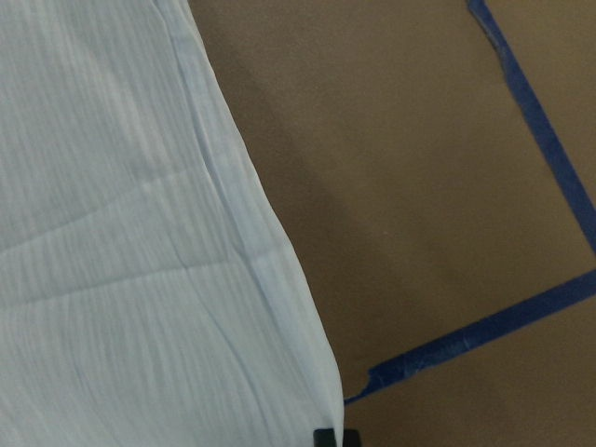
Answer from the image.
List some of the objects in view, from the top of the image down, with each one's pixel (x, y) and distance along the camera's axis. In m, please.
blue tape: [535, 117], 0.200 m
blue tape: [472, 336], 0.187 m

